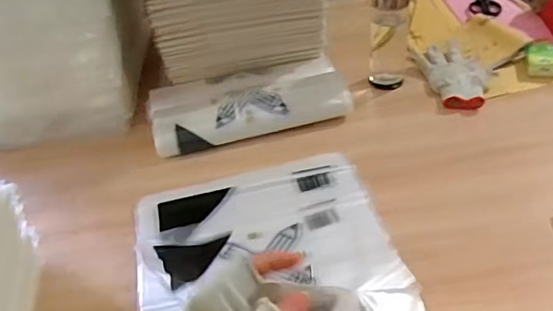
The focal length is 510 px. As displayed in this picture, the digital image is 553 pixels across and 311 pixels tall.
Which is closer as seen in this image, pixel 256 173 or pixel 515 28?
pixel 256 173

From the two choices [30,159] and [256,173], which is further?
[30,159]

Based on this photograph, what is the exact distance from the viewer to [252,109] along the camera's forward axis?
0.871m

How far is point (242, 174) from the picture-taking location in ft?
2.650

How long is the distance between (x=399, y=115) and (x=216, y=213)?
1.249 feet

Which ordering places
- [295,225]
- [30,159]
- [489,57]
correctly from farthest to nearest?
[489,57], [30,159], [295,225]

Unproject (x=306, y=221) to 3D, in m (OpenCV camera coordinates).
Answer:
(0.043, 0.093, 0.716)

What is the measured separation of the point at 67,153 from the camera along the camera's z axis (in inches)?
35.70

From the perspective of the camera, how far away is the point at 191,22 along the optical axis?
2.987ft

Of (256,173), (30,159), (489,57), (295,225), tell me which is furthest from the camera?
(489,57)

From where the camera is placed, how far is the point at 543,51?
37.53 inches

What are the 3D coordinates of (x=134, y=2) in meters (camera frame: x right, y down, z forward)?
(-0.292, -0.315, 1.038)

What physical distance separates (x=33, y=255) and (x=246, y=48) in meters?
0.536

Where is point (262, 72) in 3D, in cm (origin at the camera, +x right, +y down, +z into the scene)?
(-2.8, -16.7, 101.5)

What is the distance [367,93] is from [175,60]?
0.366 meters

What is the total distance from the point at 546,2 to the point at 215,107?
715 millimetres

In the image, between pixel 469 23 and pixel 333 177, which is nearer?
pixel 333 177

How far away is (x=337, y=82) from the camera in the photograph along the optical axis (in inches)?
36.14

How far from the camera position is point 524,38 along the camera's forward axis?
1001mm

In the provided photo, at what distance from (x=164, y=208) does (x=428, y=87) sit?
53.0 cm

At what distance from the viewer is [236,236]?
70.6 cm

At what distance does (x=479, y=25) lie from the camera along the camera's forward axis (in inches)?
41.57

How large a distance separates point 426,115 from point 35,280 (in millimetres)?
674
